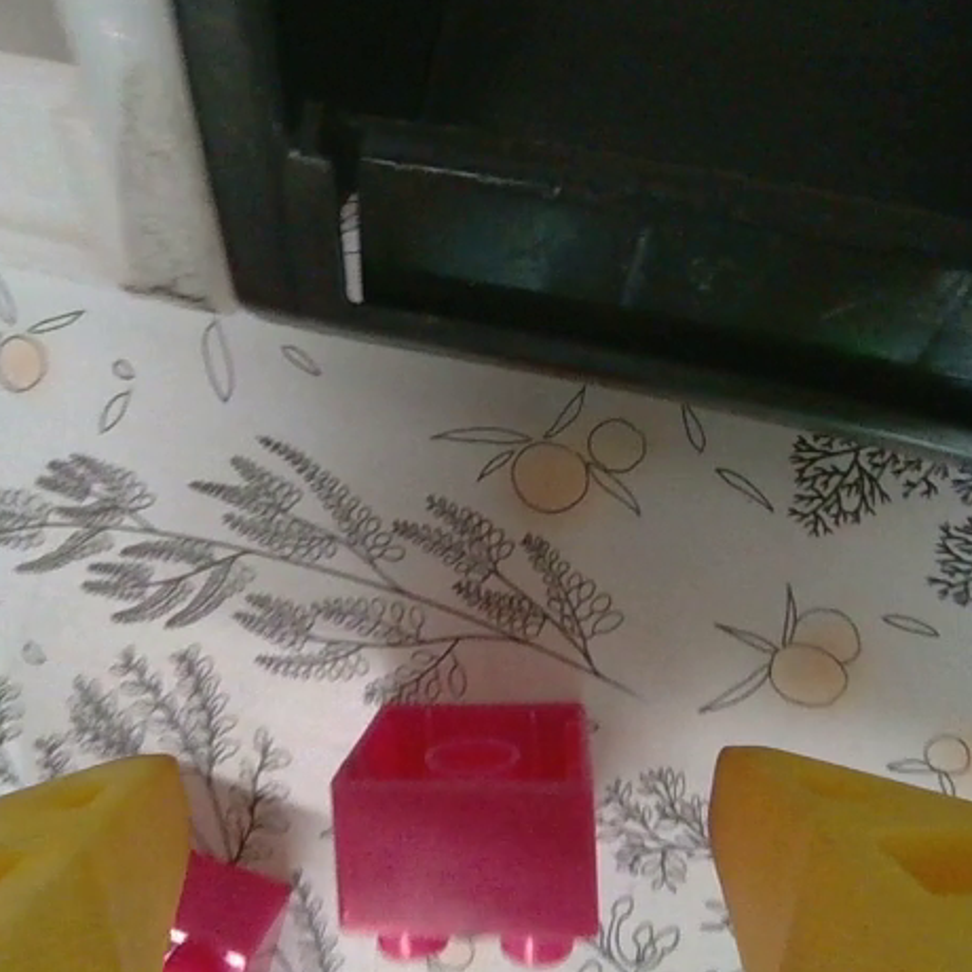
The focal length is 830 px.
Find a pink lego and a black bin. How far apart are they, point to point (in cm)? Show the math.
Pink lego: at (463, 825), depth ≈ 9.8 cm
Black bin: at (643, 286), depth ≈ 8.5 cm
Offset across the image ≈ 6.4 cm
Depth offset = 9.8 − 8.5 = 1.3 cm
Straight-line distance = √(offset across the image² + depth offset²) = √(6.4² + 1.3²) = 6.5 cm
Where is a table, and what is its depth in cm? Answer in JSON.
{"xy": [391, 497], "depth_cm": 12.9}
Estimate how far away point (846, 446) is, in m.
0.120
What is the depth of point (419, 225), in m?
0.085
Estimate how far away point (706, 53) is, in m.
0.116
